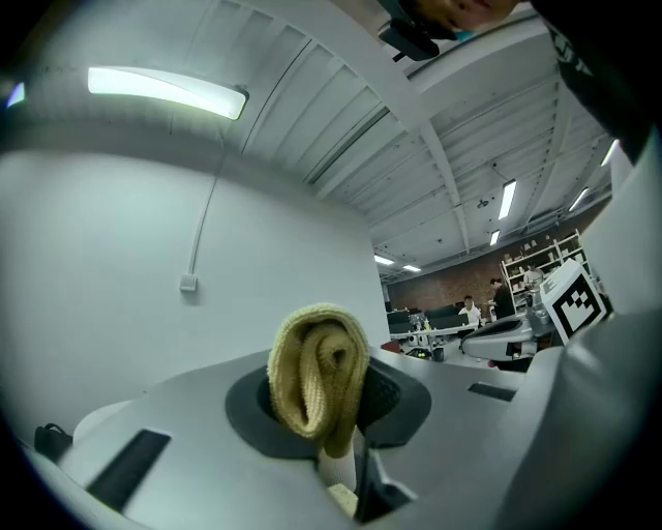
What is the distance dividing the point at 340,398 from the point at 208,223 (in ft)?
3.544

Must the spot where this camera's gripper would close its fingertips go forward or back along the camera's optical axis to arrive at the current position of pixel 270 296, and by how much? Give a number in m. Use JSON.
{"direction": "forward", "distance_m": 0.834}

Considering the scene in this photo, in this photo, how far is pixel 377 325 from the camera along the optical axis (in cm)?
160.5

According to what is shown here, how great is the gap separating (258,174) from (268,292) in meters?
0.984

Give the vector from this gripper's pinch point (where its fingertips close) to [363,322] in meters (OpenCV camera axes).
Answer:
(0.346, 0.511, 1.361)

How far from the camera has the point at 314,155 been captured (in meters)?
1.293

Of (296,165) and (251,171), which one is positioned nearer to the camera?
(251,171)

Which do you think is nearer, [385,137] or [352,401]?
[352,401]

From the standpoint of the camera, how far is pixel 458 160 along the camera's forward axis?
1.306 m

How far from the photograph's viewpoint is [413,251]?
3890mm

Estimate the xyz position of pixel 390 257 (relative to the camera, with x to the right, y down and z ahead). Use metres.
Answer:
(1.702, -0.225, 4.059)

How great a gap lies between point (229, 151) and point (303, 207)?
81.9 centimetres

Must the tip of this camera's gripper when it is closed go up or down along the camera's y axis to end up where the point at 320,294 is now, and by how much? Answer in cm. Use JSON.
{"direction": "down", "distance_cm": 17.7}

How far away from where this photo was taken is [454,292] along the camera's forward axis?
4299 mm

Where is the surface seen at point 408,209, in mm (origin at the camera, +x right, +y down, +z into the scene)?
(1229, -858, 2161)

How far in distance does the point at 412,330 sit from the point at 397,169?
3.222 m

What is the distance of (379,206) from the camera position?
2.117 meters

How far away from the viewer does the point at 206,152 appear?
33.61 inches

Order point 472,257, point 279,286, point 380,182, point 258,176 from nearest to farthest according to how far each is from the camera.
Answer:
point 279,286
point 258,176
point 380,182
point 472,257

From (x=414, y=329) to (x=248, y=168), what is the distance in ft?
13.338

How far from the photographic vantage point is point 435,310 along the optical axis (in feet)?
9.448

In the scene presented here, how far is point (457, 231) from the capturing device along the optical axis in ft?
9.802

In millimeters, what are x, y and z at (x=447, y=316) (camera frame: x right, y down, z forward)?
(2412, 1026, 2616)

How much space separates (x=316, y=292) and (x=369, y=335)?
775mm

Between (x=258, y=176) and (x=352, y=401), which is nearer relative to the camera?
(x=352, y=401)

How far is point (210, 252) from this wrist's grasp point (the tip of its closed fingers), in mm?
953

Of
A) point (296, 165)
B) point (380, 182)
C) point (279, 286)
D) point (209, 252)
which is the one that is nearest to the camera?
point (209, 252)
